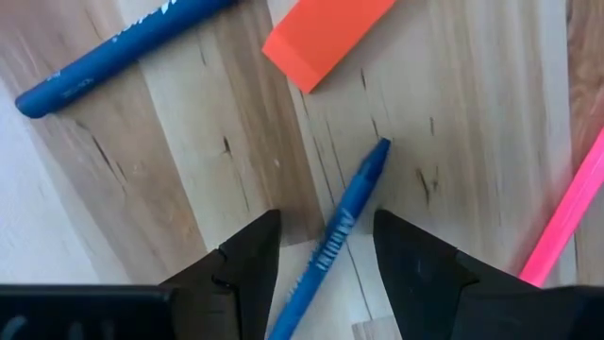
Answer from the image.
Would a gripper moving from the pink stick at (563,210) to the blue crayon at (342,231) need to go rightward in the frame? Format: JSON -> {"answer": "no"}
If the blue crayon at (342,231) is tapped gently on its left side as the camera sees it, so it shifts a bit, are the pink stick at (563,210) and the blue crayon at (342,231) closer together or further apart afterwards? Format: JSON -> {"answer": "closer together"}
If you index the photo as a matrix with rows counted from the top, does the orange-red eraser at (326,41) sit in a later row than the blue crayon at (342,231)? Format: JSON -> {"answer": "no"}
Sorting by position in the frame with the lowest in the image listed first, which of the orange-red eraser at (326,41) or the blue crayon at (342,231) comes first? Format: JSON -> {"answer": "the blue crayon"}
